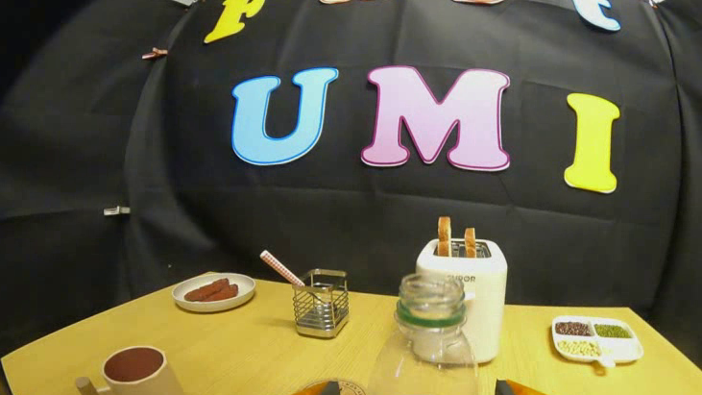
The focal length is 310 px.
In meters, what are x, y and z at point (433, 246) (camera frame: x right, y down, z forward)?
(0.125, 0.085, 0.463)

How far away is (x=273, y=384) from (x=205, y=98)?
99.2cm

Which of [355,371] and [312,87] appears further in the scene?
[312,87]

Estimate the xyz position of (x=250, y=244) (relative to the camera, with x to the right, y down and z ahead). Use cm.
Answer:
(-29.6, 14.1, 87.3)

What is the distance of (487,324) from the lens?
33.4cm

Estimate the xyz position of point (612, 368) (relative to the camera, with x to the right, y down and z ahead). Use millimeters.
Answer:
(350, 255, 253)

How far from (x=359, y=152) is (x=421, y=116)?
176mm

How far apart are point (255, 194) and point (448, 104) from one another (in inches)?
22.30

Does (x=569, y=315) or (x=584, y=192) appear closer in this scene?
(x=569, y=315)

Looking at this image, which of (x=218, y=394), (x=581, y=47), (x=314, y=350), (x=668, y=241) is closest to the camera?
(x=218, y=394)

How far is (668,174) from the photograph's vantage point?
1.719 ft

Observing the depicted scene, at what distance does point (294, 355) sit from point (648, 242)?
2.880 feet

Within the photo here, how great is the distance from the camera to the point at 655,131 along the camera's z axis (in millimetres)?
541

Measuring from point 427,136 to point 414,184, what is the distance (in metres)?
0.133

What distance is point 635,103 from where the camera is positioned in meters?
0.563

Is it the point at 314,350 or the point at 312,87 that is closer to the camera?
the point at 314,350

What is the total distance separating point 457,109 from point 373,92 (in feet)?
0.705

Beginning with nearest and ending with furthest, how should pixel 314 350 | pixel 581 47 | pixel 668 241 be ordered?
1. pixel 314 350
2. pixel 668 241
3. pixel 581 47

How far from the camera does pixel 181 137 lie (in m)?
0.972

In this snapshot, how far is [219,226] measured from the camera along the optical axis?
91.0cm

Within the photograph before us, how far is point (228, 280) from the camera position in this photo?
0.723m

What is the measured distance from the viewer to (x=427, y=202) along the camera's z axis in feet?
2.334

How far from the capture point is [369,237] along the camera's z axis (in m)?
0.754
